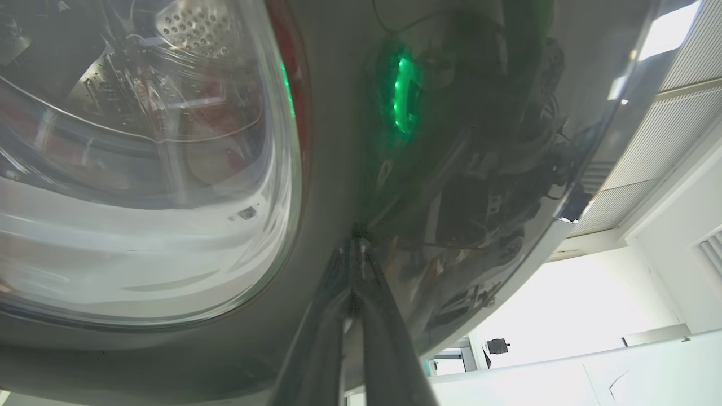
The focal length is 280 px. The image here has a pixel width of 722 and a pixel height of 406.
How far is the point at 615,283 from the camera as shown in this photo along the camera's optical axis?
1.701 metres

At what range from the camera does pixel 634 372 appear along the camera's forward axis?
95.4cm

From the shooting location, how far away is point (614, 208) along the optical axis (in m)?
1.743

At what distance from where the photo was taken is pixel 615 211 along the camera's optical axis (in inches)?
69.62

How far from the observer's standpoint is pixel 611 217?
181.2cm

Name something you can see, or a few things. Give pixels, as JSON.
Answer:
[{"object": "glass", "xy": [141, 169]}]

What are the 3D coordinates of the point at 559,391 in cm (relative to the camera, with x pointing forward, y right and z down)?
(94.7, 71.8, 70.5)

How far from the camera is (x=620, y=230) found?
186.3 cm

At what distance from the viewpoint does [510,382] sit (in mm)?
980

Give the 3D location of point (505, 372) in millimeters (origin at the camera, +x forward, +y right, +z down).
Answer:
(996, 539, 656)

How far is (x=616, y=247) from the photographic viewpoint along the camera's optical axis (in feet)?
5.912
